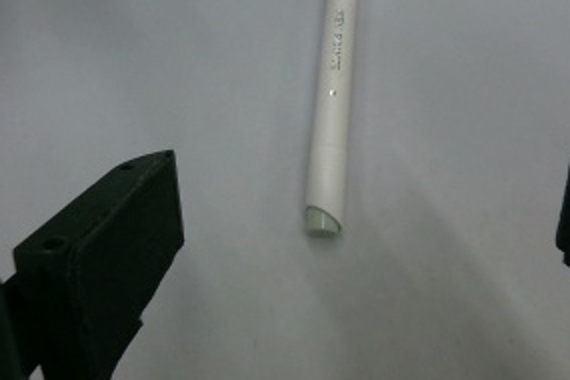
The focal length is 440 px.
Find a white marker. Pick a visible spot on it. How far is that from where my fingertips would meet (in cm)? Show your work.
Where the fingertips would meet: at (363, 165), depth: about 11.2 cm
White marker: at (329, 155), depth: about 14.5 cm
Forward = object depth - fingertip depth = 14.5 - 11.2 = 3.3 cm
Right of the fingertips: about -0.9 cm
Down from the fingertips: about -0.1 cm
Total distance = sqrt(forward^2 + right^2 + down^2) = sqrt(3.3^2 + (-0.9)^2 + (-0.1)^2) = 3.4 cm
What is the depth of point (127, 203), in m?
0.072
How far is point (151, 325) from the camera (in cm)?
12.8
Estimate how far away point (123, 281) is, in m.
0.070
